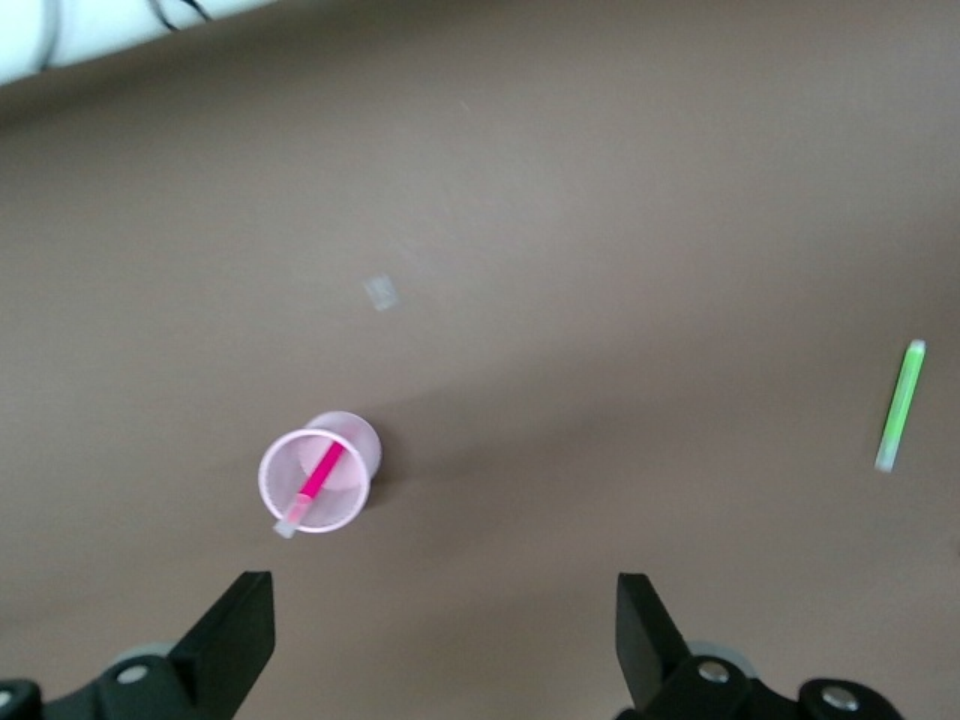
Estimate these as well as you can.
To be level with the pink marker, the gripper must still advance 310 mm.
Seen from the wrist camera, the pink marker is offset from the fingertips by 153 mm left.
